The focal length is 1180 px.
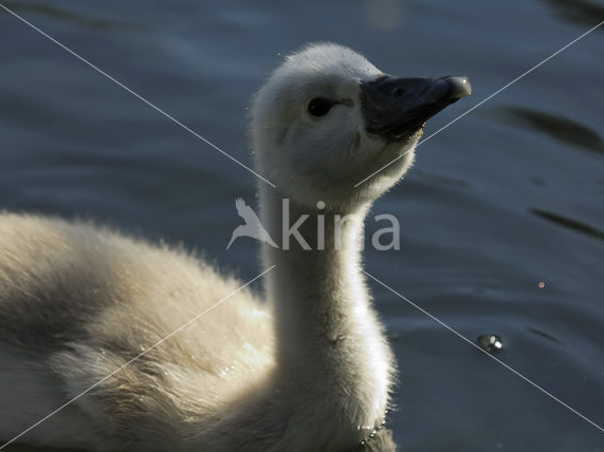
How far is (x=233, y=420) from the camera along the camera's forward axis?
4.43 m

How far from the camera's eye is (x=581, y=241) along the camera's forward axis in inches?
242

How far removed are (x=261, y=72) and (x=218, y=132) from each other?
2.07 feet

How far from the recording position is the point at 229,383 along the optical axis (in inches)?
180

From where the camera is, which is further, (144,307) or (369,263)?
(369,263)

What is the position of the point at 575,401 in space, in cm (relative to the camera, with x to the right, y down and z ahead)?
(119, 76, 510)

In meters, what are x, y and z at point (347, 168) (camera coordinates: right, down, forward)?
(0.17, -0.21, 4.34)

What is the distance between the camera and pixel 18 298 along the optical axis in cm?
451

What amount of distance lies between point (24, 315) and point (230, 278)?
1.17 metres

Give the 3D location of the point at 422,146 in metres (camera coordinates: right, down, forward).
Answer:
(0.69, -0.46, 6.75)

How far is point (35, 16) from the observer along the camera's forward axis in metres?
7.72

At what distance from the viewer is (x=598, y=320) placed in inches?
220

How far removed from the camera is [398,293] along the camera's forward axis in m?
5.77

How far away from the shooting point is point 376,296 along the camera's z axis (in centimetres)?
576

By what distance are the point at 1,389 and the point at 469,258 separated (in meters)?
2.55

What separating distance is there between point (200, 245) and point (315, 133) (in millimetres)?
1841

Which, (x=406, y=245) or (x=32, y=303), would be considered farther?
(x=406, y=245)

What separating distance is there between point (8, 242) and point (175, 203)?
5.57 ft

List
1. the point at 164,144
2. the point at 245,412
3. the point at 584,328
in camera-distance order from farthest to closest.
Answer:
1. the point at 164,144
2. the point at 584,328
3. the point at 245,412

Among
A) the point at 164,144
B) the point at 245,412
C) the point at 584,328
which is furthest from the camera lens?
the point at 164,144

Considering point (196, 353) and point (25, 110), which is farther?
point (25, 110)

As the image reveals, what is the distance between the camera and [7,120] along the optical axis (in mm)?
6762

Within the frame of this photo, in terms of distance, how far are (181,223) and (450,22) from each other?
8.77 feet
